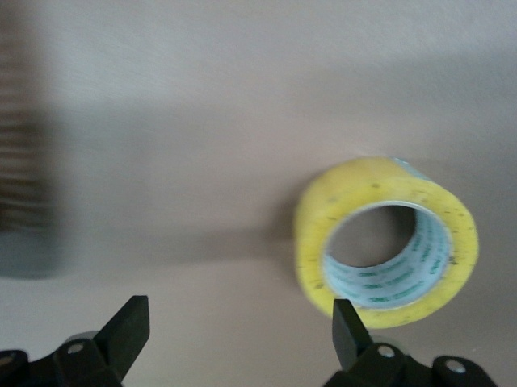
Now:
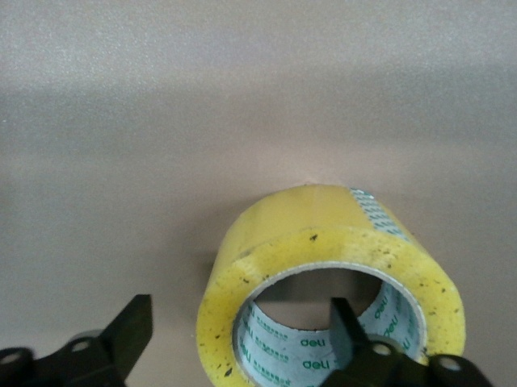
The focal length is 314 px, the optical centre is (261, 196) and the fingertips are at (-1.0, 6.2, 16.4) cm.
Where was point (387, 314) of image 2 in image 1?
[422, 245]
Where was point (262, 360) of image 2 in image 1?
[338, 281]
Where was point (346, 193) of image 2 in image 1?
[389, 160]
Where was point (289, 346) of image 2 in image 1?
[352, 276]
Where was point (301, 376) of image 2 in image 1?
[364, 292]
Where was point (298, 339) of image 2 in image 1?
[357, 273]
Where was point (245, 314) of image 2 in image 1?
[329, 246]
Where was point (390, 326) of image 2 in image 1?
[425, 252]
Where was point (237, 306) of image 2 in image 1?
[327, 236]
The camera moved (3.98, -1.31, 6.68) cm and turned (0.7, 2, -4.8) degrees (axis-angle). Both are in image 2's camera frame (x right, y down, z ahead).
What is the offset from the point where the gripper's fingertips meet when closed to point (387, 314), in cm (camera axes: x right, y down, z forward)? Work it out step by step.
In image 1: (422, 245)
Lens distortion: small
Corrected for the turn = (422, 245) rotated by (-0.7, -2, 4.8) degrees = (404, 261)
Parallax in y = 261 - 314 = -53 px
Pixels from centre = 261 - 196 = 65 px
Depth = (focal length × move down - pixels from centre × move ahead) / parallax = (314 × (-1.31) - 65 × 6.68) / (-53) = (-411.34 - 434.2) / (-53) = -845.54 / (-53) = 16.0 cm
Right of the camera = (x - centre x) × depth / focal length = (387 - 261) × 16.0 / 314 = 6.4 cm
Down from the camera = (y - centre y) × depth / focal length = (314 - 196) × 16.0 / 314 = 6.0 cm
From the fingertips = (right, down, depth) - fingertips = (6.4, 6.0, 16.0) - (-1.0, 6.2, 16.4) = (7.4, -0.2, -0.4) cm
Between the fingers? no
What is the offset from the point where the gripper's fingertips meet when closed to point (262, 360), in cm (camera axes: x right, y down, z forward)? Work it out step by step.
In image 1: (338, 281)
Lens distortion: small
Corrected for the turn = (338, 281) rotated by (-0.7, -2, 4.8) degrees = (319, 290)
Parallax in y = 290 - 360 = -70 px
Pixels from centre = 290 - 196 = 94 px
Depth = (focal length × move down - pixels from centre × move ahead) / parallax = (314 × (-1.31) - 94 × 6.68) / (-70) = (-411.34 - 627.92) / (-70) = -1039.26 / (-70) = 14.8 cm
Right of the camera = (x - centre x) × depth / focal length = (262 - 261) × 14.8 / 314 = 0.0 cm
Down from the camera = (y - centre y) × depth / focal length = (360 - 196) × 14.8 / 314 = 7.7 cm
From the fingertips = (right, down, depth) - fingertips = (0.0, 7.7, 14.8) - (-1.0, 6.2, 16.4) = (1.0, 1.5, -1.6) cm
Between the fingers? maybe
